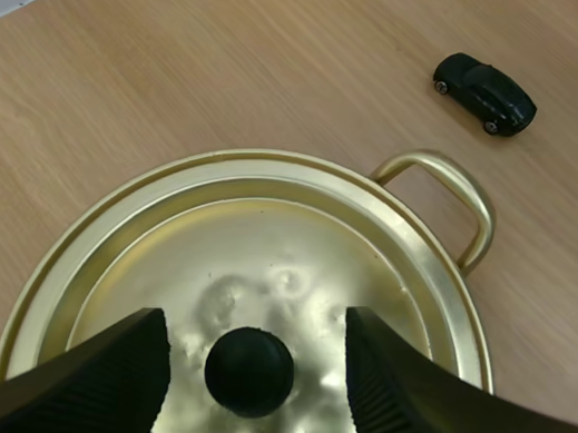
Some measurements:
Q1. Could you estimate how far the surface at (511, 57) is from the camera?
A1. 11.8 inches.

Q2. What's the range from the camera to the lid near (274, 252)?
A2. 6.8 inches.

Q3. When you look at this photo, can you tell me which of the two, the surface at (69, 424) or the surface at (414, 69), is positioned farther away from the camera that took it?
A3. The surface at (414, 69).

Q4. Next, the distance between the surface at (511, 57) and the lid near (274, 252).
A4. 9.5 inches.

Q5. I'm checking: the surface at (54, 85) further than 5 inches from the camera?
A5. Yes.

Q6. How far are the surface at (54, 85) and the surface at (414, 69) from each other?
A6. 9.3 inches.

